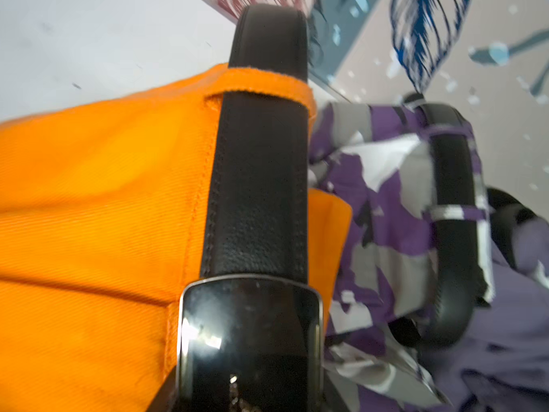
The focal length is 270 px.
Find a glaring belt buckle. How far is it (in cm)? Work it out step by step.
Pixel: (237, 369)
Edges: (177, 371), (321, 371)
Span in the image = 321 − 177 = 144 px
Physical span ≈ 3.9 cm
Distance from the camera = focal length × physical span / span in the image = 270 × 3.9 / 144 = 7.3 cm
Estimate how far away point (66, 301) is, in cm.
11.3
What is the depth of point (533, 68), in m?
0.351
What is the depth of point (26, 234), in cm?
11.5
